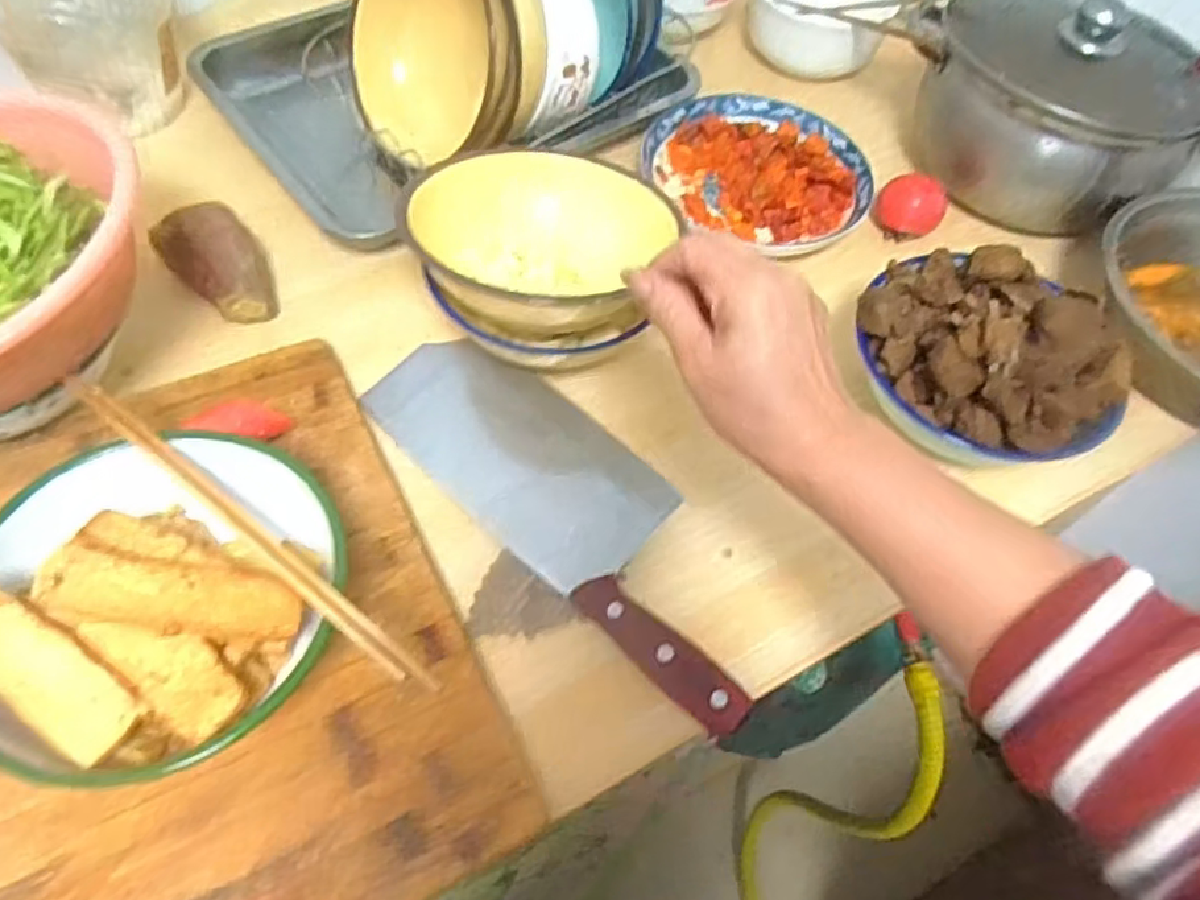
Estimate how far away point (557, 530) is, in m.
0.521
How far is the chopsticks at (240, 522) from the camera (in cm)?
41.1
